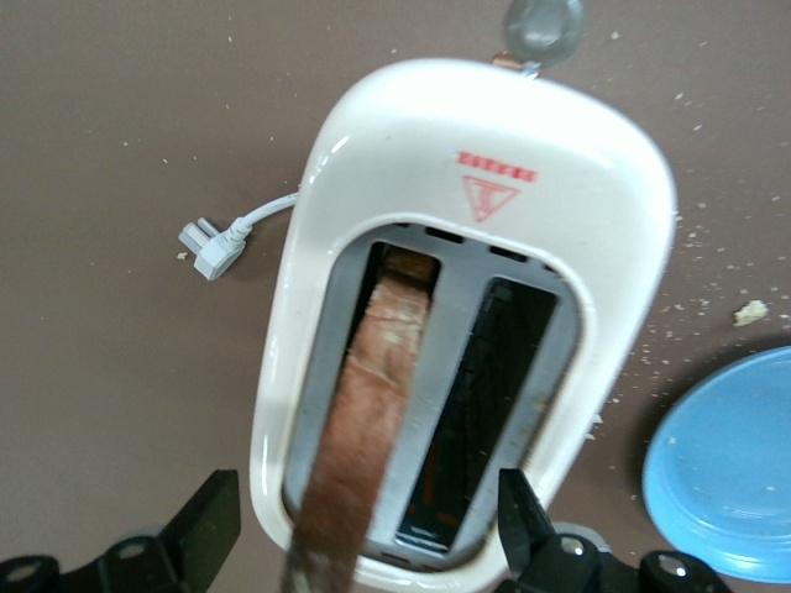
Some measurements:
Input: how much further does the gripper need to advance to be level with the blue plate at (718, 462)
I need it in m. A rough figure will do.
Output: 0.18 m or so.
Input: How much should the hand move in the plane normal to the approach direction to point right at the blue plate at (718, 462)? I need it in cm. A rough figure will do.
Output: Move the gripper 24 cm to the right and 7 cm down.
